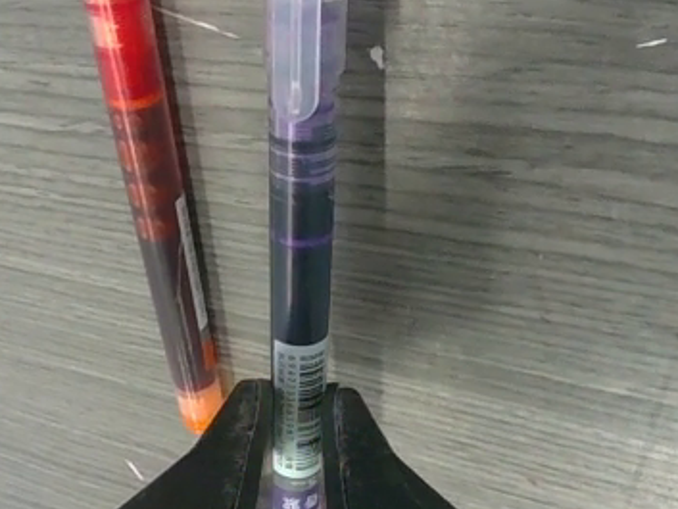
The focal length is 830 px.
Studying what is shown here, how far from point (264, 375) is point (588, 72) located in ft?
0.30

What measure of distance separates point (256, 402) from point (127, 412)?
0.08 m

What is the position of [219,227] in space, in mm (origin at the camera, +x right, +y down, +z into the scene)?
(-22, -5, 153)

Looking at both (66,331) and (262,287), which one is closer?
(262,287)

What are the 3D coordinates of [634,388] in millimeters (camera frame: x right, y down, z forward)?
(48, 22, 136)

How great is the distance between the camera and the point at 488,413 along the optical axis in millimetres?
152

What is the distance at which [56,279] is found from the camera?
0.18 metres

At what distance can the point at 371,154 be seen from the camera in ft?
0.43

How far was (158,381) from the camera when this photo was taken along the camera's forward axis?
0.19 m

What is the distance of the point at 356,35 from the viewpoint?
121mm

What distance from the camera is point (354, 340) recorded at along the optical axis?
0.15 m

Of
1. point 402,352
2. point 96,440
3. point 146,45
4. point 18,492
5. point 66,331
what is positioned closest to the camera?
point 146,45

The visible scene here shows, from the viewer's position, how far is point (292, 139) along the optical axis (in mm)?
117

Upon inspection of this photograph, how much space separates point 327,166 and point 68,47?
0.05 meters

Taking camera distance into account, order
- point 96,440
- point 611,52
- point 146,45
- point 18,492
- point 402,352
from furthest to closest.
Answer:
1. point 18,492
2. point 96,440
3. point 402,352
4. point 146,45
5. point 611,52

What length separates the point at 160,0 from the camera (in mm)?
130

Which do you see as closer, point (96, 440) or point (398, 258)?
point (398, 258)

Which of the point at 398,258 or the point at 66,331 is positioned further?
the point at 66,331

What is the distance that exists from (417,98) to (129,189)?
0.05 m

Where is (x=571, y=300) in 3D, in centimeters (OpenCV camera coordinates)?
(3.6, 0.7, 13.1)

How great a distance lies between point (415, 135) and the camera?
0.13 meters
